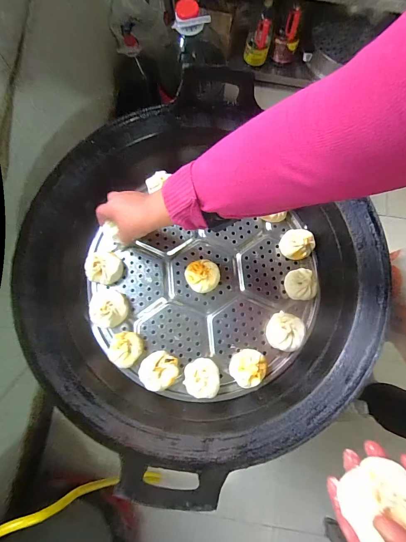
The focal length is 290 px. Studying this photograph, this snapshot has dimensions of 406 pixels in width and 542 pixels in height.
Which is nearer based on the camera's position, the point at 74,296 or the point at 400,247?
the point at 74,296

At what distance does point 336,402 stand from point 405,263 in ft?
1.008

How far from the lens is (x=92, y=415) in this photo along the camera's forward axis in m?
0.427

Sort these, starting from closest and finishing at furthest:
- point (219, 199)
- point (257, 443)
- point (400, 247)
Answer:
point (219, 199) < point (257, 443) < point (400, 247)

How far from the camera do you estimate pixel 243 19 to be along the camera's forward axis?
121.9 cm

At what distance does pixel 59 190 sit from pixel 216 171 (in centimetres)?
31.0

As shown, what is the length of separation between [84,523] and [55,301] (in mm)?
818

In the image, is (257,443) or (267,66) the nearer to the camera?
(257,443)

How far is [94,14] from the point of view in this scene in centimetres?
92.5

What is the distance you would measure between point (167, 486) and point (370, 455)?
0.824 ft

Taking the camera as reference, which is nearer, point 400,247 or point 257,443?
point 257,443

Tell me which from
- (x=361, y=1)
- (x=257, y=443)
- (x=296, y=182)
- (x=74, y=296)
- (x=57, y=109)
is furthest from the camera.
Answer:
(x=361, y=1)

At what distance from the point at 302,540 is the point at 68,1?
1.830 metres

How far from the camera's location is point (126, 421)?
434mm

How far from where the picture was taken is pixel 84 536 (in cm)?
86.0

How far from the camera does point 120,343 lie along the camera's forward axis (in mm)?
499

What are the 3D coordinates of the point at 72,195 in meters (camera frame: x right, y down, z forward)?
(-0.231, -0.133, 0.518)

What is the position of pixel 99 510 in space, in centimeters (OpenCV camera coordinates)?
(-33.1, 76.2, 93.3)

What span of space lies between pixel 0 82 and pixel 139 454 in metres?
0.764

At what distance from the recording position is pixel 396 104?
0.570 feet

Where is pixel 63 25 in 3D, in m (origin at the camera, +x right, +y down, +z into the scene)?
(-0.424, -0.746, 0.890)

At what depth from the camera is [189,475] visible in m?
0.400

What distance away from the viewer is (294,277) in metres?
0.532
